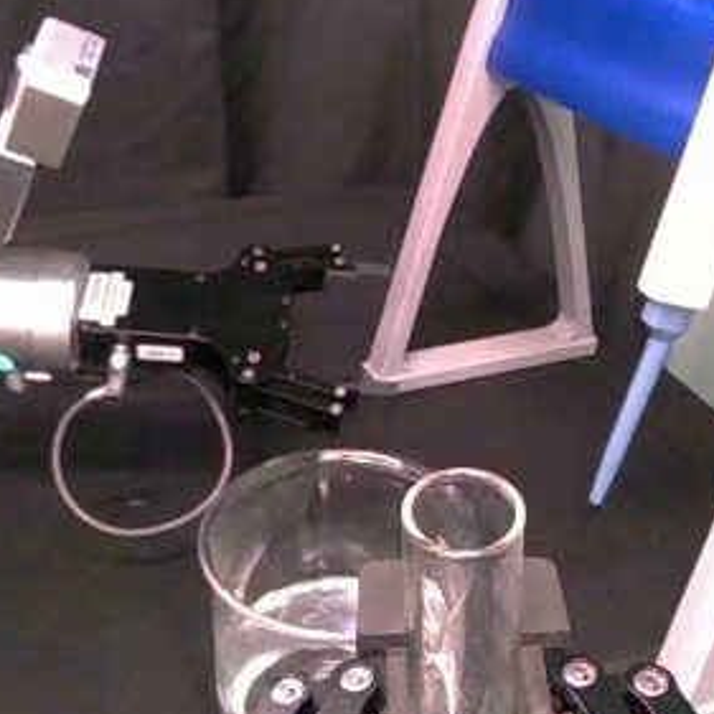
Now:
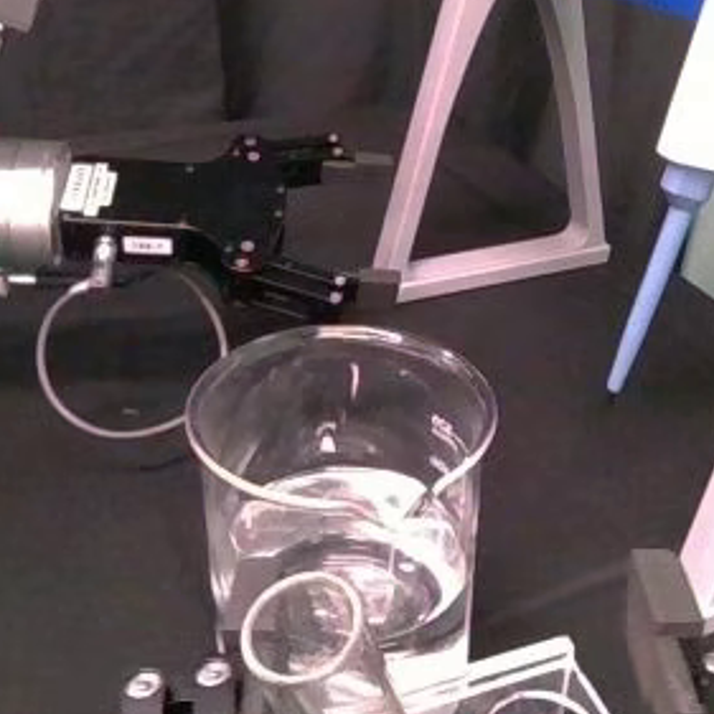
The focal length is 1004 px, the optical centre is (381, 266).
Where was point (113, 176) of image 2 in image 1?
[128, 286]
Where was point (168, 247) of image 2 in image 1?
[179, 355]
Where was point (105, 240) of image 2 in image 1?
[120, 348]
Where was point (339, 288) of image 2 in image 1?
[339, 399]
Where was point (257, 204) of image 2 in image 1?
[264, 315]
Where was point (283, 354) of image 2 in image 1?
[287, 475]
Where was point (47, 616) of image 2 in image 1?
[57, 711]
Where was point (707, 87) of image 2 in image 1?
[685, 234]
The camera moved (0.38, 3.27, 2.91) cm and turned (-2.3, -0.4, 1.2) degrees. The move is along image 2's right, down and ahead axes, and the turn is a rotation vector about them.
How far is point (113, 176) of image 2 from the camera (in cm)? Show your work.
Match in image 1: (128, 286)
Lens distortion: small
With the camera's turn undone = (128, 286) rotated by (2.3, 0.4, -1.2) degrees = (136, 251)
Parallax in y = 251 - 176 = 75 px
Pixels from centre = 251 - 266 = -15 px
Depth = (focal length * move down - pixels from centre * move ahead) / parallax = (1004 * 3.27 - (-15) * 2.91) / 75 = (3283.08 - (-43.65)) / 75 = 3326.73 / 75 = 44.4 cm
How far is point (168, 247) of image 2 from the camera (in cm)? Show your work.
Match in image 1: (179, 355)
Lens distortion: small
With the camera's turn undone = (179, 355) rotated by (2.3, 0.4, -1.2) degrees = (188, 319)
Parallax in y = 319 - 247 = 72 px
Pixels from centre = 319 - 266 = 53 px
Depth = (focal length * move down - pixels from centre * move ahead) / parallax = (1004 * 3.27 - 53 * 2.91) / 72 = (3283.08 - 154.23) / 72 = 3128.85 / 72 = 43.5 cm
